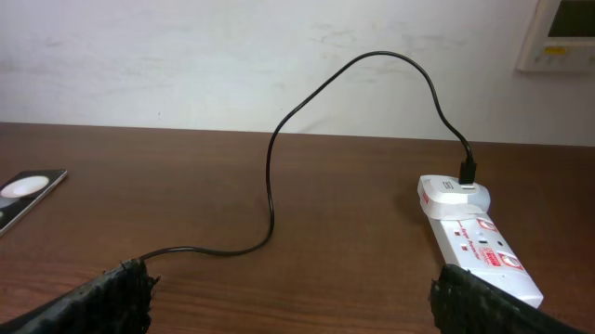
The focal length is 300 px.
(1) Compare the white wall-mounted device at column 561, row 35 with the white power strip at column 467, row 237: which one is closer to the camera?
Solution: the white power strip
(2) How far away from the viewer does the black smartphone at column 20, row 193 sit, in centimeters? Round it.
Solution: about 42 cm
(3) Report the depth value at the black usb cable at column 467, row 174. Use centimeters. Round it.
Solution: about 38 cm
